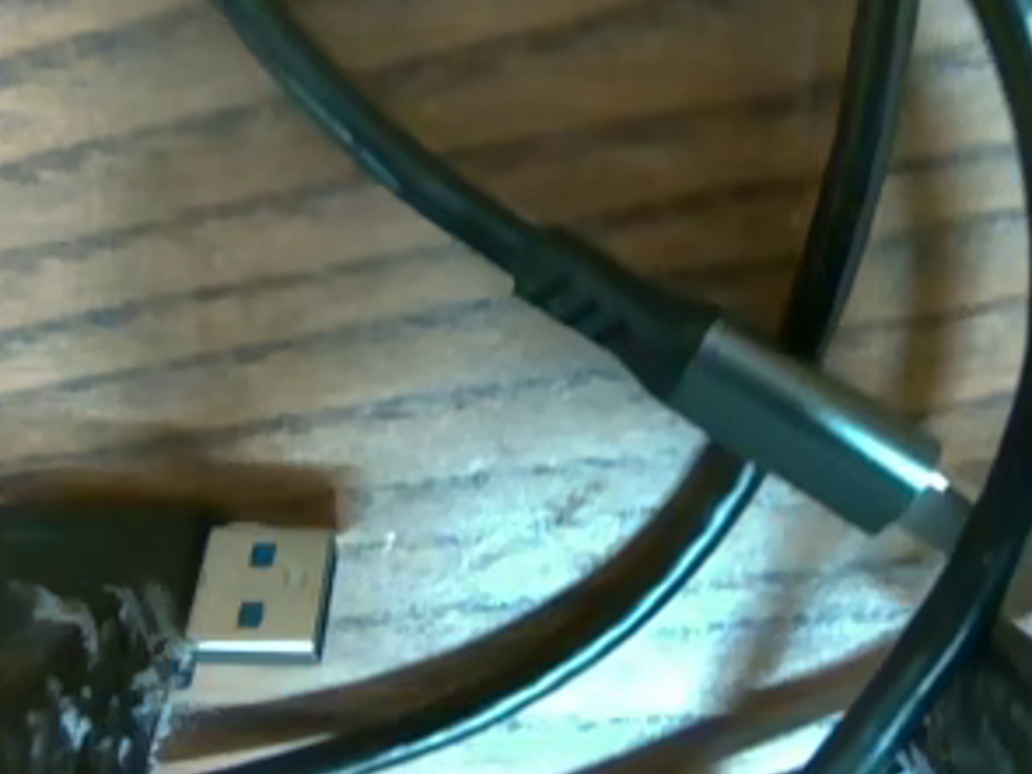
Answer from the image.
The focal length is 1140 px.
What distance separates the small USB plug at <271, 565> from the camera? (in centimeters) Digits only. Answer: 10.7
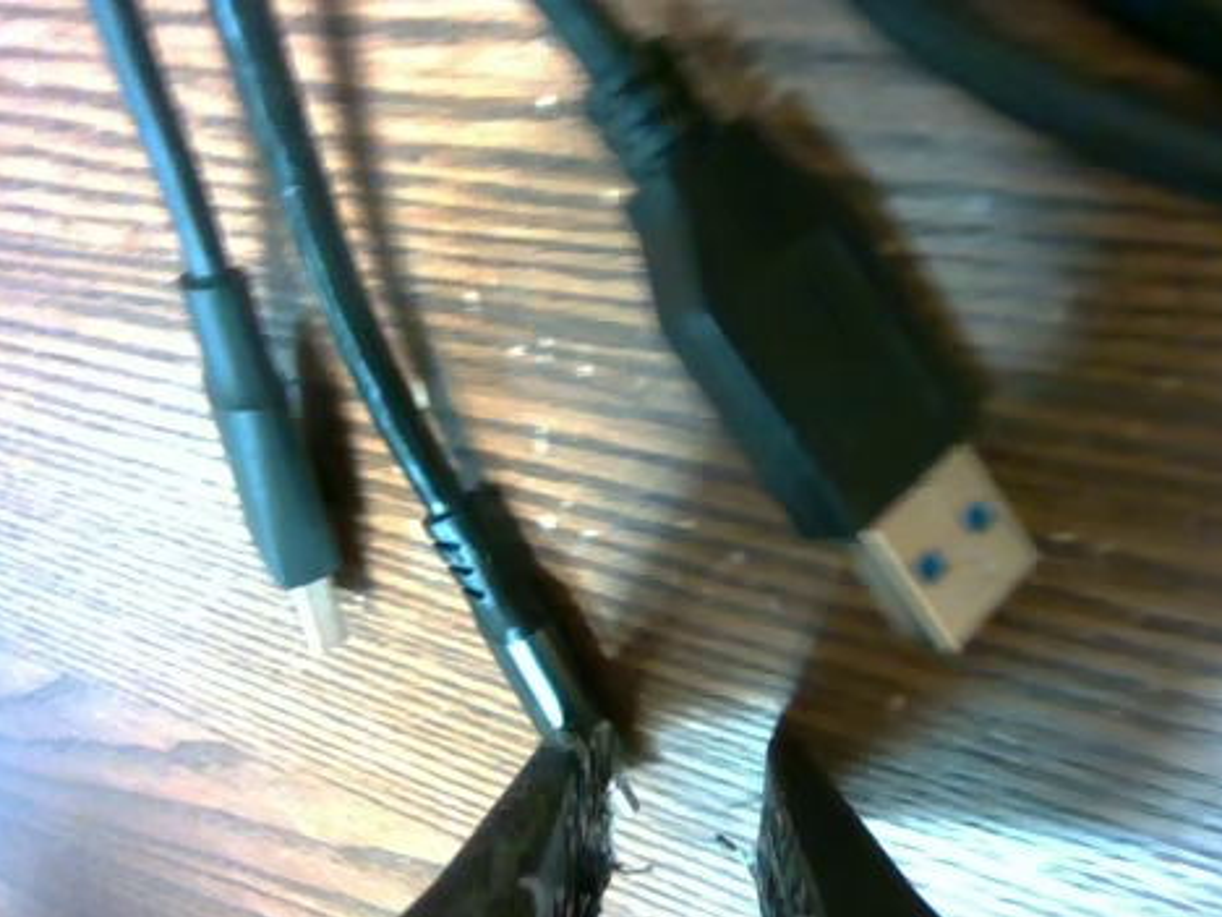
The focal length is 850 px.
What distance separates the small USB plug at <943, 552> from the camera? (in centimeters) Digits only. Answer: 7.1
